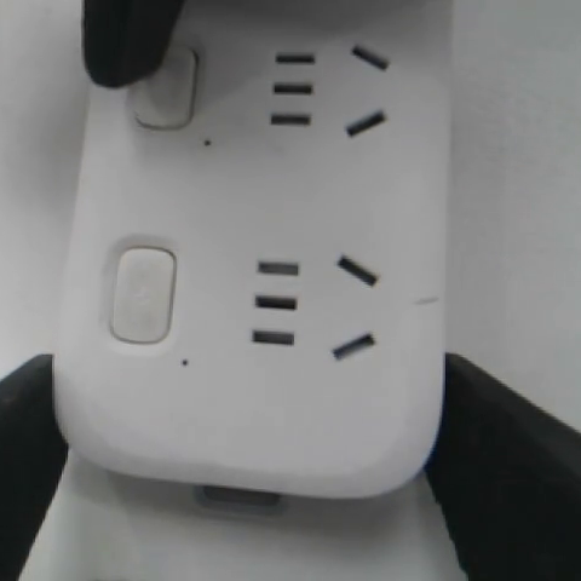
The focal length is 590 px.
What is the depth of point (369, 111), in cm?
11.3
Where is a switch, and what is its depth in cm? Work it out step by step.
Location: (144, 285)
Opposite edges: (139, 343), (148, 248)
Apparent span = √((148 - 139)² + (343 - 248)²) = 95 px
Physical span ≈ 1.8 cm
Depth = focal length × physical span / apparent span = 590 × 1.8 / 95 = 11.2 cm
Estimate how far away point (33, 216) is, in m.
0.148
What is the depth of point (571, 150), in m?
0.138
